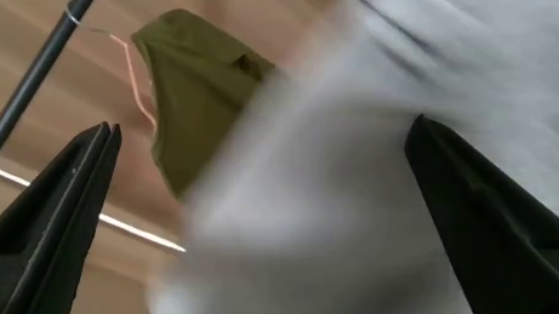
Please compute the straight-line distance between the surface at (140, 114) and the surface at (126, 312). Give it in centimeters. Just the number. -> 46.0
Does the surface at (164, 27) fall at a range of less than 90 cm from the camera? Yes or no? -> Yes.
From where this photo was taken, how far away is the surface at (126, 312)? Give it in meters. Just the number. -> 0.878
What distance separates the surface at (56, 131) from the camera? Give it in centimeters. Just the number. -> 70.1
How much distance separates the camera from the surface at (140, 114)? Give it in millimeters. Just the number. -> 783
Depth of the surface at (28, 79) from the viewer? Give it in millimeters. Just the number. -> 423
